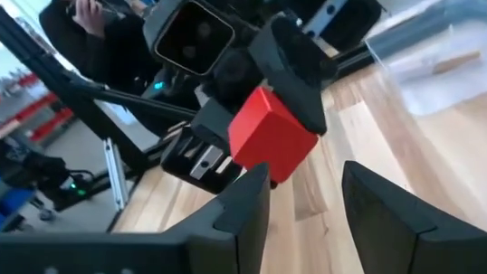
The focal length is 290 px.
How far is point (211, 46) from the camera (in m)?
0.203
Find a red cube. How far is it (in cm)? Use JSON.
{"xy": [271, 139], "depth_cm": 13.2}
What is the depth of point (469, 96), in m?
0.353
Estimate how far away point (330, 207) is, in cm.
32.9
